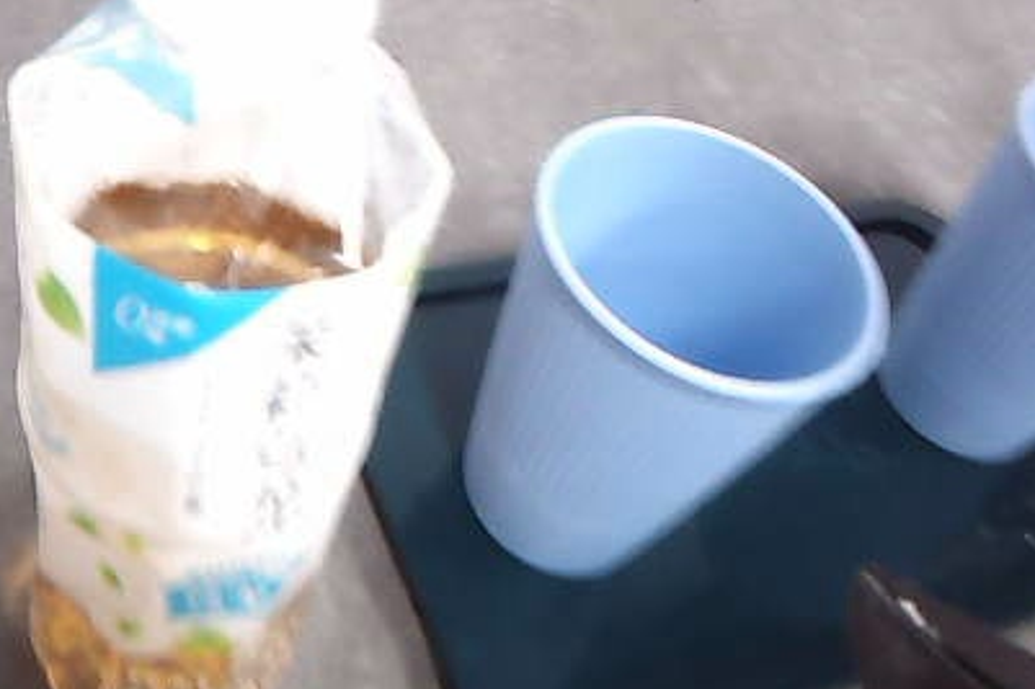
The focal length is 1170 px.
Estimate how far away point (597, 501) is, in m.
0.296
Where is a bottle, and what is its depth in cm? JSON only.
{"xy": [236, 174], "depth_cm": 15.8}
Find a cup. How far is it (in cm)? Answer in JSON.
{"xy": [695, 300], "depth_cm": 31.6}
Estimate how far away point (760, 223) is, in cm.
29.9
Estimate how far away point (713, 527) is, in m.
0.355
